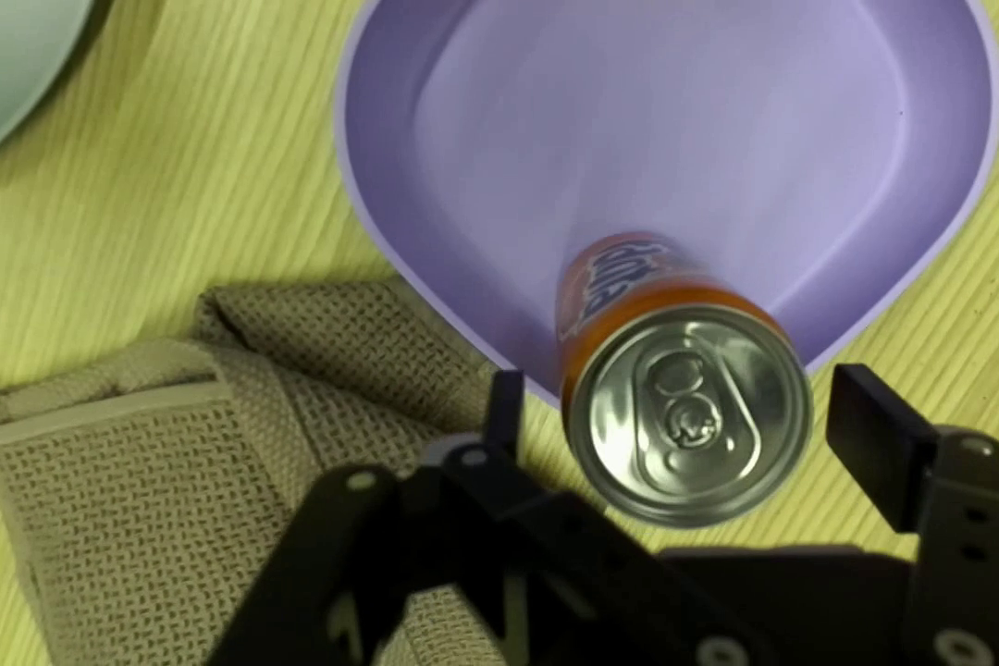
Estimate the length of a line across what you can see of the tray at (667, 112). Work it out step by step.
True size ≈ 20.1 cm
Opposite edges: (353, 202), (975, 202)
Apparent size = 975 − 353 = 622 px
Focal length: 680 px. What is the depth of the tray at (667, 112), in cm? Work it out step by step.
Depth = focal length × true size ÷ apparent size = 680 × 20.1 ÷ 622 = 22.0 cm
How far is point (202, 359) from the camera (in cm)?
23.3
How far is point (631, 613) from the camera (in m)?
0.077
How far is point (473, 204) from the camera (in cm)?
24.1
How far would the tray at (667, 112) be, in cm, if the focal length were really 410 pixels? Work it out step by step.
Depth = focal length × true size ÷ apparent size = 410 × 20.1 ÷ 622 = 13.2 cm
